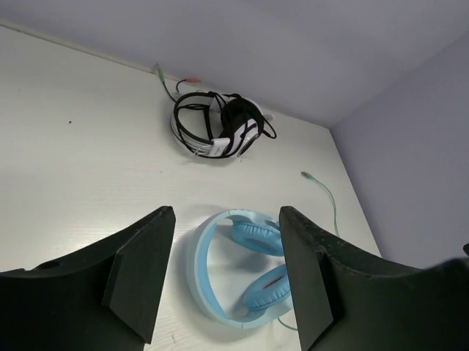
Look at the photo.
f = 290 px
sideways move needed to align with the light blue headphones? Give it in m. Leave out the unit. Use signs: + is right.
0.053
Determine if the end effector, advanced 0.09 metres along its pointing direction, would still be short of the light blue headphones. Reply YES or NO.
NO
